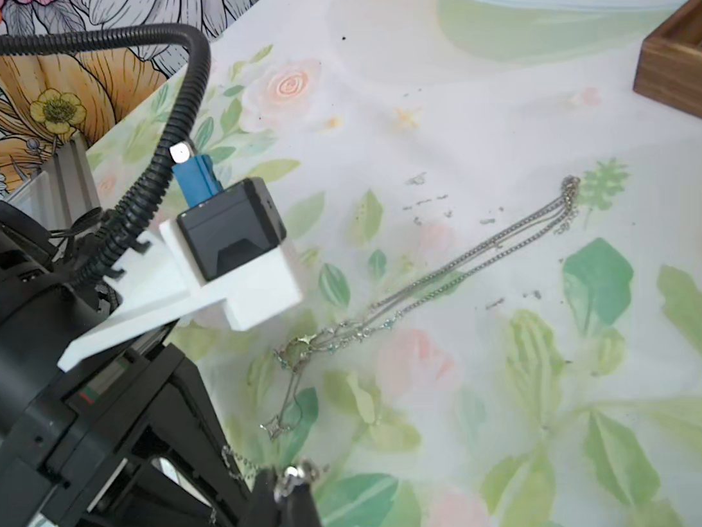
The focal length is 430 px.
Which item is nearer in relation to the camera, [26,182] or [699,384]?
[699,384]

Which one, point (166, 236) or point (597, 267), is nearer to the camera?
point (166, 236)

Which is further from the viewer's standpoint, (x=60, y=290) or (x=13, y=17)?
(x=13, y=17)

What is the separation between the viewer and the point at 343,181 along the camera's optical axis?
1.119ft

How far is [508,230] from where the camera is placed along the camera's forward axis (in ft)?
0.93

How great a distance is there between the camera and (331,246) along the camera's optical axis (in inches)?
12.47

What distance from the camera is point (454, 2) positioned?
396mm

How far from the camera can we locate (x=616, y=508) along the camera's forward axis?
212 millimetres

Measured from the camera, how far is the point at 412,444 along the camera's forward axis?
0.24 meters

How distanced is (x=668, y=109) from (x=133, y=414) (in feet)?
1.08

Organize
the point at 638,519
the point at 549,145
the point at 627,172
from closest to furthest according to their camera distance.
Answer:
the point at 638,519
the point at 627,172
the point at 549,145

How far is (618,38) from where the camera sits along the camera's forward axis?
1.059 feet

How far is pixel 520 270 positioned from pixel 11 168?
61.9 centimetres

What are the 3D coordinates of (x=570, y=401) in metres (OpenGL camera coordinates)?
(0.103, -0.062, -0.234)

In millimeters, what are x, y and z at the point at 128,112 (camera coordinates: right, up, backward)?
(-315, 198, -556)

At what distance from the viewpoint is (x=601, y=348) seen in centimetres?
24.1

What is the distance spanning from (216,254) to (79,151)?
1.597 feet

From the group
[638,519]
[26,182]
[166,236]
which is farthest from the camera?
[26,182]

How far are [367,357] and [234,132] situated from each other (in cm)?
26.0

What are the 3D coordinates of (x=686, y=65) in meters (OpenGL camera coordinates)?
(0.177, 0.101, -0.263)

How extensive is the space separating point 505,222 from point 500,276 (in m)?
0.04

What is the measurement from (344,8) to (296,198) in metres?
0.23

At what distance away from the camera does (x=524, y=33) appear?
13.88 inches
